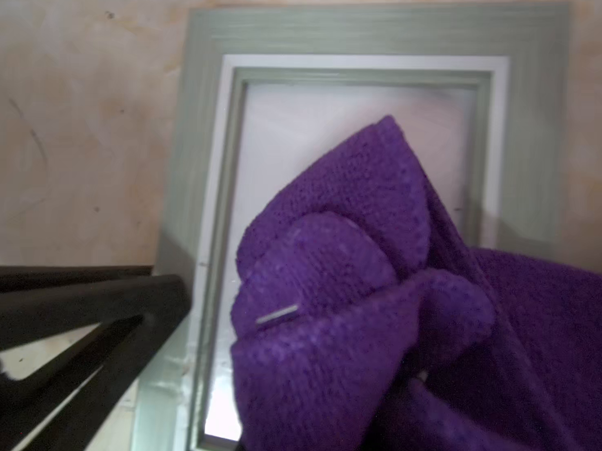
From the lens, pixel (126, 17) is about 14.9 cm away.
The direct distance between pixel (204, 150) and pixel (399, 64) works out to 9.2 cm.
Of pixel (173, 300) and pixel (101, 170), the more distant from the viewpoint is pixel (101, 170).
